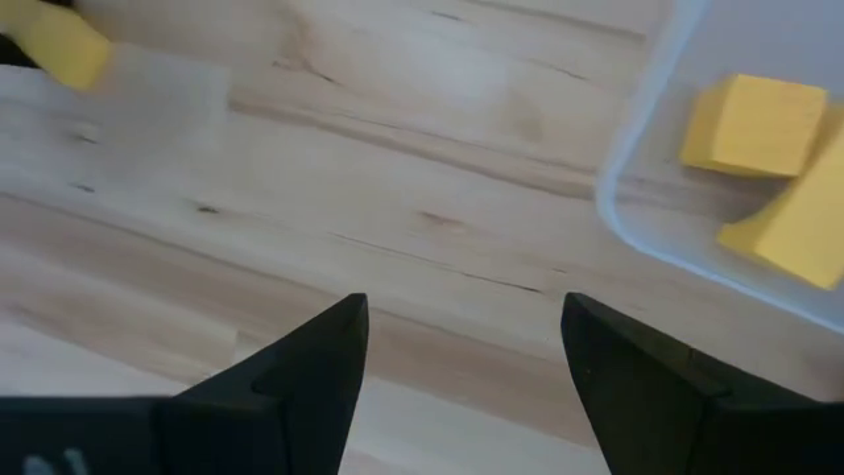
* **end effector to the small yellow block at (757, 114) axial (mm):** 55
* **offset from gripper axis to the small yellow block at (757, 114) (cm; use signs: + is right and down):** +10.1, -4.6
